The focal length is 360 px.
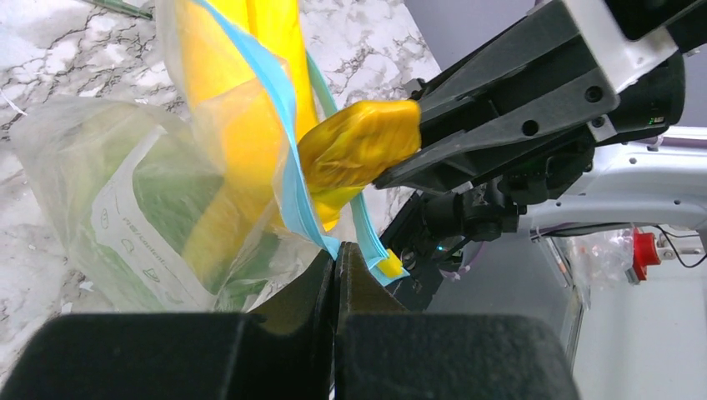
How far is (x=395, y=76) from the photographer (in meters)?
0.57

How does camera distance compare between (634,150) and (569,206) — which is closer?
(634,150)

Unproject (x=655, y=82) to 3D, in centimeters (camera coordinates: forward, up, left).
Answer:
(22.0, 7.5, -18.4)

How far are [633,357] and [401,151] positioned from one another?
2.63 meters

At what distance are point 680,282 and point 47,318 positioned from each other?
115.62 inches

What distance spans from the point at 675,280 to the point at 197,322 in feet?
9.76

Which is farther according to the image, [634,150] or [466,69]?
[634,150]

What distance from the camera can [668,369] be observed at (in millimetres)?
1908

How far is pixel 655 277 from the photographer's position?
231.0 cm

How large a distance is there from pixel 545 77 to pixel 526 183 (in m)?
0.15

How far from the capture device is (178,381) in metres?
0.03

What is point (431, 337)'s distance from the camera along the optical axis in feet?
0.11

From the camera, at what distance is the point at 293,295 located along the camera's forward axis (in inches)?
3.53

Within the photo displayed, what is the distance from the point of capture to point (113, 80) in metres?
0.31

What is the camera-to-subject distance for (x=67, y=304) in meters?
0.26

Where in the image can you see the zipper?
(285, 125)

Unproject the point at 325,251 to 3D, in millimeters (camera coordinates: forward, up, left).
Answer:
(127, -16, 11)

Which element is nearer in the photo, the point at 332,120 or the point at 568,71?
the point at 332,120
